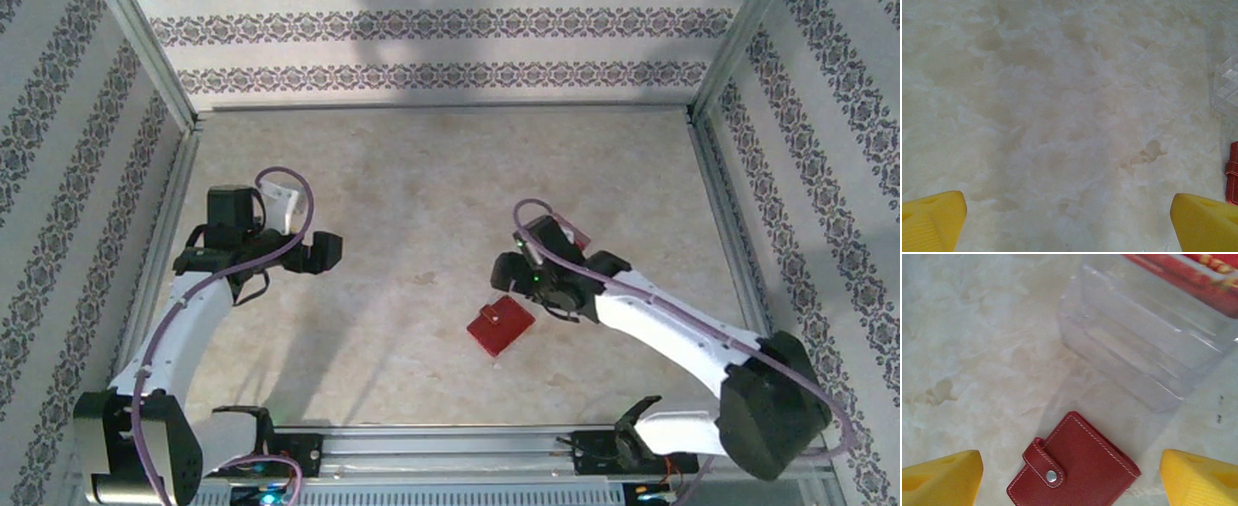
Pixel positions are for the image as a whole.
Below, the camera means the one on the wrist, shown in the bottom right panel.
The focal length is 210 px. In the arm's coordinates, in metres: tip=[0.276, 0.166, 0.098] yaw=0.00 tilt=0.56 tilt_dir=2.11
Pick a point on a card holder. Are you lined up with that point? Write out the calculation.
Card holder: at (1078, 466)
Spot straight below the gripper: (1103, 424)
Gap right in the image ≈ -0.020 m
Gap up in the image ≈ -0.034 m
Image right, in the arm's axes = (cos(yaw), sin(yaw)) = (cos(0.00), sin(0.00)) = (1.000, 0.000)
Image up, in the arm's axes = (-sin(yaw), cos(yaw)) = (0.000, 1.000)
Move = gap right * image right + gap up * image up = -0.020 * (1.000, 0.000) + (-0.034) * (0.000, 1.000) = (-0.020, -0.034) m
Target = tip + move = (0.276, 0.166) + (-0.020, -0.034) = (0.256, 0.132) m
Distance to move = sqrt((-0.020)^2 + (-0.034)^2) = 0.039 m
Lined up (within 0.02 m)? 0.039 >= 0.02, so no
